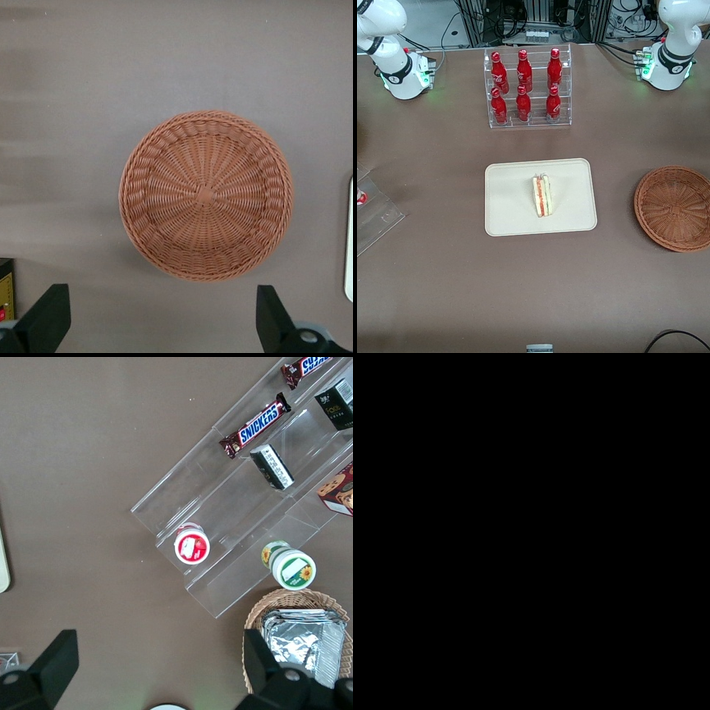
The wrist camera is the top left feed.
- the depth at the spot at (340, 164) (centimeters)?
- 56.9cm
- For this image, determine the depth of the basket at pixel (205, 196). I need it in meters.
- 0.571m
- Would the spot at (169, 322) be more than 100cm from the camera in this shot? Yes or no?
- no
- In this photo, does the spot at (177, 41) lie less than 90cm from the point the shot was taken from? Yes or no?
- yes
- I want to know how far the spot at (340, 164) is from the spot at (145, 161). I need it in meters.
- 0.353m
